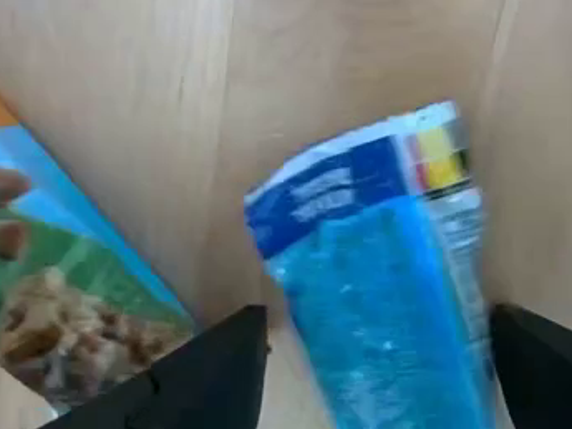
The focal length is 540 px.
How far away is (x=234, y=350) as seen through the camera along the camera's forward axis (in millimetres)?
83

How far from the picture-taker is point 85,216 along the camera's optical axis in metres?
0.103

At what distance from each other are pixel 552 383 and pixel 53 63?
4.03 inches

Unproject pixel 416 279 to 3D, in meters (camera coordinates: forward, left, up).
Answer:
(0.090, -0.022, -0.011)

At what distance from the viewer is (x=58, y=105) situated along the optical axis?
10.5 centimetres

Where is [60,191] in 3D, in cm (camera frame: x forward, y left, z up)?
(10.2, 4.2, 0.4)

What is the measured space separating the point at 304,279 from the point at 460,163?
0.034m

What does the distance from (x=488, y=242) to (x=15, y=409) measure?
0.363 feet

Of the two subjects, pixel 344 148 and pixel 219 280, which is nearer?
pixel 344 148

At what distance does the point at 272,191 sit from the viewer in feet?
0.311

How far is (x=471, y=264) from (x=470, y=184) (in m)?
0.015

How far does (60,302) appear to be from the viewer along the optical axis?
0.100 meters

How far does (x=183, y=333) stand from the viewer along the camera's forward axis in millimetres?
105

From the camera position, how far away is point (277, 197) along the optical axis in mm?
94

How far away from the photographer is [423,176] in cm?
8.9

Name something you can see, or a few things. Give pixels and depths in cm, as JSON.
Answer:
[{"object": "blue bar", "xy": [393, 343], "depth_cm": 9.4}]
